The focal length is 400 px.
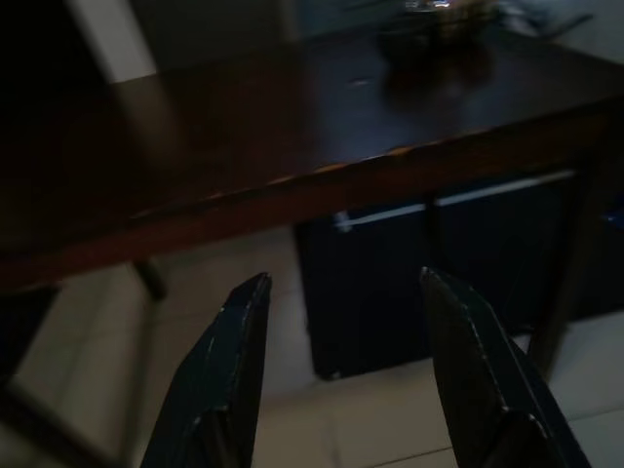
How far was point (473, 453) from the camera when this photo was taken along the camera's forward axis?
0.260 ft

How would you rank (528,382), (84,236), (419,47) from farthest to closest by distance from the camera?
(419,47) > (84,236) > (528,382)

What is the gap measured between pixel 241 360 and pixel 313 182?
0.384 meters

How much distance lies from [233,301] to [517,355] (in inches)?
2.31

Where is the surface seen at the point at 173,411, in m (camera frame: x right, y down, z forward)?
(-0.023, 0.030, 0.066)

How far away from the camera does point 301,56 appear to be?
0.849 meters

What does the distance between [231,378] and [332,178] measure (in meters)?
0.390

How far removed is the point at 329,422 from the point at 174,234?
0.635m

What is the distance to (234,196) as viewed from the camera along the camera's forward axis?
0.444 metres

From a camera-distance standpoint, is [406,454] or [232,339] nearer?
[232,339]

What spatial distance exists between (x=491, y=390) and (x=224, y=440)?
0.048 m

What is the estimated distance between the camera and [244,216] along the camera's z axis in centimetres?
46.3

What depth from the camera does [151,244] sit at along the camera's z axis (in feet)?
1.526

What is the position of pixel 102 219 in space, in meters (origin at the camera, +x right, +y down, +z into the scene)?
(-0.238, -0.015, 0.446)

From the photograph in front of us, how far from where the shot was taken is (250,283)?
9.8 cm

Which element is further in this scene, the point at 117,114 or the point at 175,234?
the point at 117,114

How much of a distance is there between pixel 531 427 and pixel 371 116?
19.88 inches

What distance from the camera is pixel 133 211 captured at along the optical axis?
44.8cm

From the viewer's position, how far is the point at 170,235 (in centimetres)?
46.1

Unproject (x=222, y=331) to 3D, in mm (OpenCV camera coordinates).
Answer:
(-18, 20, 80)

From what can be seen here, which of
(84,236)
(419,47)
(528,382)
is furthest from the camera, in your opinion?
(419,47)

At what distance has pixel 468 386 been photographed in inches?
3.10
